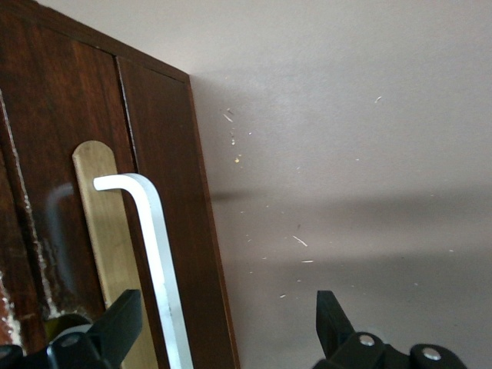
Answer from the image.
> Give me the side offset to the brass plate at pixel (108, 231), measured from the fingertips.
It comes to 6.7 cm to the left.
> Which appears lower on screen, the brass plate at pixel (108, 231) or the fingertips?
The fingertips are lower in the picture.
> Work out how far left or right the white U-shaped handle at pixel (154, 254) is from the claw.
Close to 3.9 cm to the left.
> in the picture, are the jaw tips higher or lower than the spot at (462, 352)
The jaw tips are higher in the picture.
